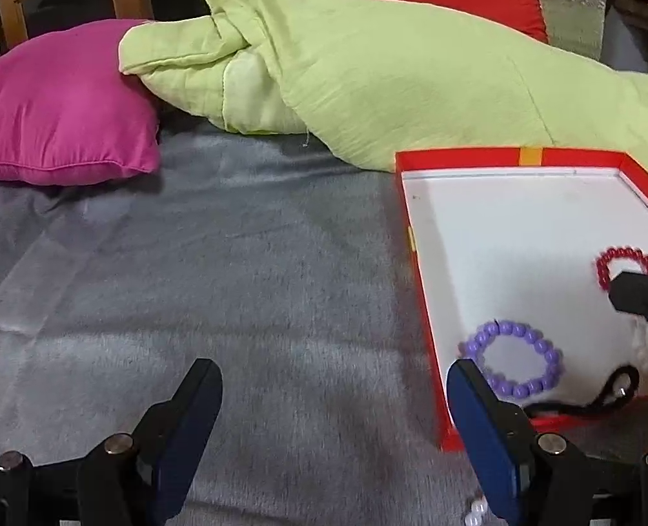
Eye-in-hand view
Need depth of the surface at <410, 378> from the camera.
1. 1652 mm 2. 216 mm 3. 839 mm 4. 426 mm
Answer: 2
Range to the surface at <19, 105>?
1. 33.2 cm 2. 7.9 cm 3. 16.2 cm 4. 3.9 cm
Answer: 1
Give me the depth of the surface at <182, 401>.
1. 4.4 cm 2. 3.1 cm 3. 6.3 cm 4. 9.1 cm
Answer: 4
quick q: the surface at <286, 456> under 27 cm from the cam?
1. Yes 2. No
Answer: 1
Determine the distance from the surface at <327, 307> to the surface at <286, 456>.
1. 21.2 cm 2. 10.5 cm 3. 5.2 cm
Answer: 2
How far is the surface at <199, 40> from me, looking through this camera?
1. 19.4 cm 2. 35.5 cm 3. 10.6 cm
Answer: 2
